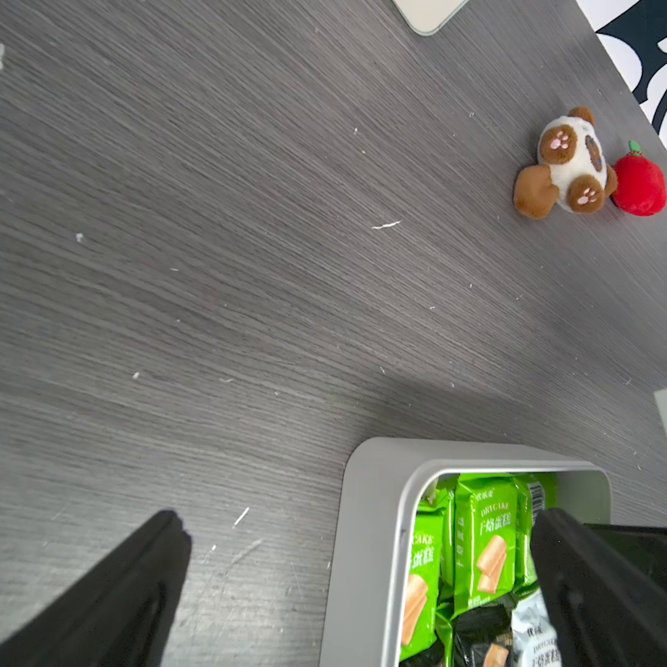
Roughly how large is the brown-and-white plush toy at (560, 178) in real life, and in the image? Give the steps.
True size ≈ 6.7 cm
Endpoints: (542, 131), (574, 211)
Size in pixels = sqrt((574 - 542)^2 + (211 - 131)^2) = 86 px
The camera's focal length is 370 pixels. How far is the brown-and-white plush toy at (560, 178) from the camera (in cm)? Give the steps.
Depth = focal length * true size / size in pixels = 370 * 6.7 / 86 = 28.8 cm
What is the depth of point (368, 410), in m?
0.226
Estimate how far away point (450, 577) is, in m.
0.210
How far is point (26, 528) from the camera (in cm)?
14.1
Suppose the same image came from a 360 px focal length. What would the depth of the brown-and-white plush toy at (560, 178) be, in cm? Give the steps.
Depth = focal length * true size / size in pixels = 360 * 6.7 / 86 = 28.0 cm
